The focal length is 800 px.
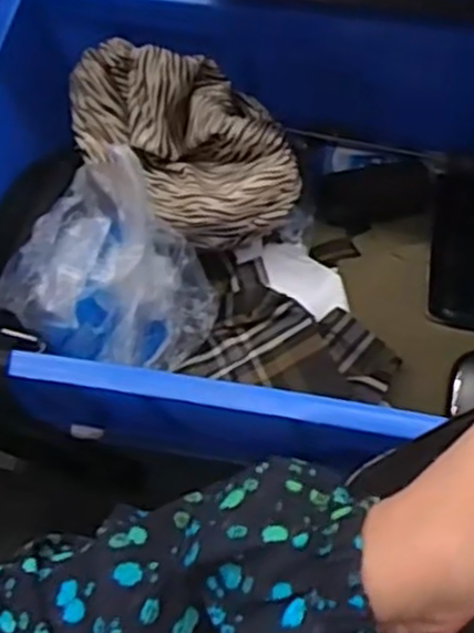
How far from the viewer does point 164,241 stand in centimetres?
68.5

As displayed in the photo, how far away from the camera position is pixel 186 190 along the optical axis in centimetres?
69.2

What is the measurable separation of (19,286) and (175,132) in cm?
18.9

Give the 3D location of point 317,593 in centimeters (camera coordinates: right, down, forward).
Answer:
(2.9, 9.6, 29.0)

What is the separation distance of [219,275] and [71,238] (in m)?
0.160

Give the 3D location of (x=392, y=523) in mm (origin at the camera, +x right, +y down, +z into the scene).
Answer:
(56, 73, 290)

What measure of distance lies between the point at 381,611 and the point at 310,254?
0.506 m

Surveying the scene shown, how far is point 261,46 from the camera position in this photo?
76.8cm

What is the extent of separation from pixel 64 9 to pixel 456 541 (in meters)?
0.635

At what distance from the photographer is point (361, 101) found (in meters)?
0.803

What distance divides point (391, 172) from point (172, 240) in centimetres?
24.2

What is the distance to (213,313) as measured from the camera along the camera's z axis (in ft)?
2.393

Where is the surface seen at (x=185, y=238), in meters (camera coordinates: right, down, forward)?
(-0.042, -0.067, 0.691)

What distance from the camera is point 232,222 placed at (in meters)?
0.679

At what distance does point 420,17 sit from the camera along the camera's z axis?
2.542 ft

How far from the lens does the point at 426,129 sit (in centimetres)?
80.4

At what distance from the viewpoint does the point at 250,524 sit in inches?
12.02
